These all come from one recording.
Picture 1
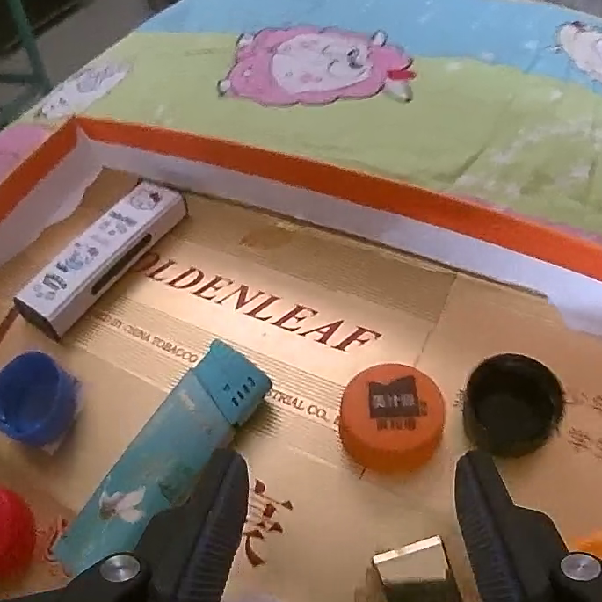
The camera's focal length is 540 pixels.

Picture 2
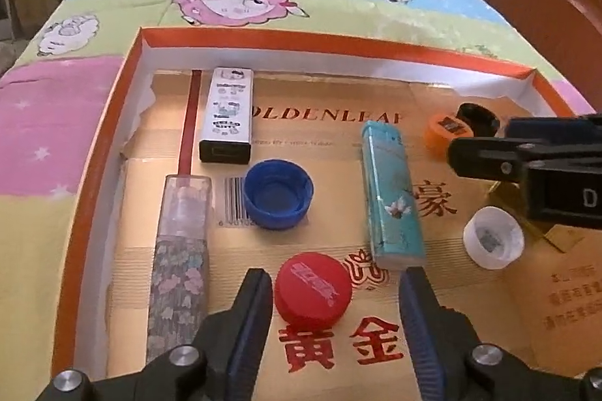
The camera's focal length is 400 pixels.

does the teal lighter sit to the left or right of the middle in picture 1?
Left

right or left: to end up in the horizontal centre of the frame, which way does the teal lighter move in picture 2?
Left

